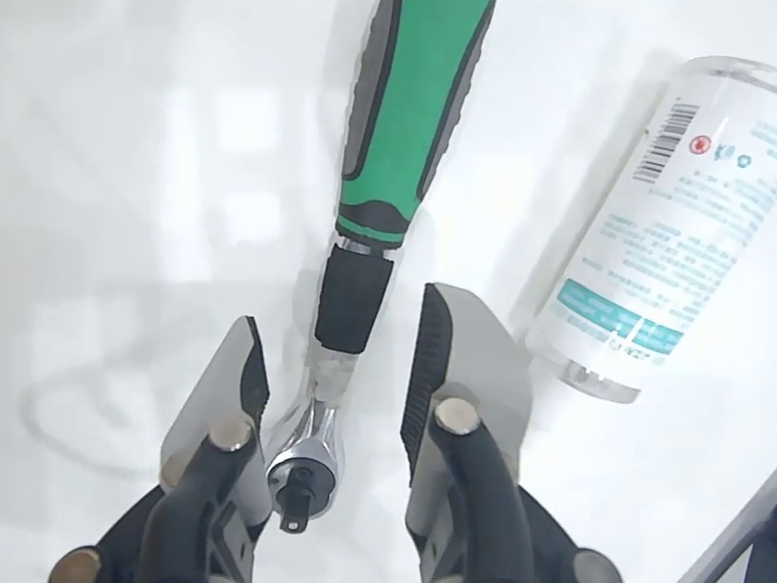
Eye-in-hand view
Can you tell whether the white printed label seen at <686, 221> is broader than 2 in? no
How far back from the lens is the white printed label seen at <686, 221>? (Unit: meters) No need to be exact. around 0.11 m
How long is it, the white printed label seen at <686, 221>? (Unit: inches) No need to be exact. around 4 in
